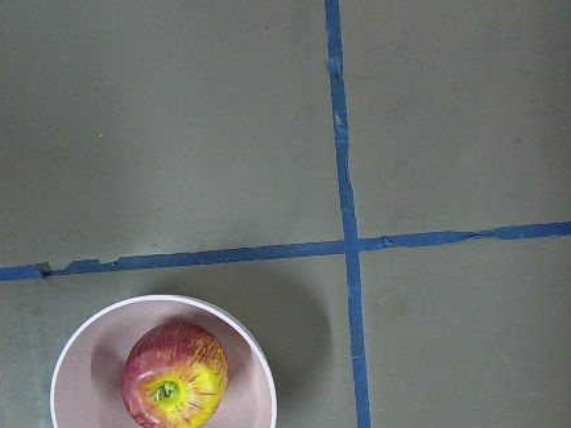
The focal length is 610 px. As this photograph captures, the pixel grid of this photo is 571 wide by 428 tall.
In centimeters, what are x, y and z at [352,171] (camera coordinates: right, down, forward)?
(4.9, -3.1, 44.3)

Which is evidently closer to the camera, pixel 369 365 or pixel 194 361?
pixel 194 361

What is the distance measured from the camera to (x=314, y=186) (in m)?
0.446

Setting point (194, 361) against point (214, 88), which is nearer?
point (194, 361)

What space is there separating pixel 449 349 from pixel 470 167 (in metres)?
0.135

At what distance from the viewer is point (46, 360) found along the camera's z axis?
47.6cm

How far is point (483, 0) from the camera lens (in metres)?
0.425

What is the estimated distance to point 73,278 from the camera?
0.470m

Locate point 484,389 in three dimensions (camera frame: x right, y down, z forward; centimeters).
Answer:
(14.9, 13.2, 44.3)

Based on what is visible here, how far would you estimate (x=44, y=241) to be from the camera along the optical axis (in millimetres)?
469

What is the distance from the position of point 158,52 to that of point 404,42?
0.574ft

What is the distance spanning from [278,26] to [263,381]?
25.1 centimetres

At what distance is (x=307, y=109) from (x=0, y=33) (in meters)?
0.229

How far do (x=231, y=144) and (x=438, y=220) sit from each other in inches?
6.32

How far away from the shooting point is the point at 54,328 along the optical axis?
18.65 inches

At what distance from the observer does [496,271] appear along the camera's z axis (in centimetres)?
43.7

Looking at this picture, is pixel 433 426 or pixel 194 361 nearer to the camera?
pixel 194 361

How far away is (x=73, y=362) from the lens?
413mm

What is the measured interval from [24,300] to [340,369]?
0.810 feet

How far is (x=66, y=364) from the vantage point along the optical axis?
1.336ft

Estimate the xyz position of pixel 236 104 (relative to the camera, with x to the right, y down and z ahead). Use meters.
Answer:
(-0.035, -0.079, 0.447)
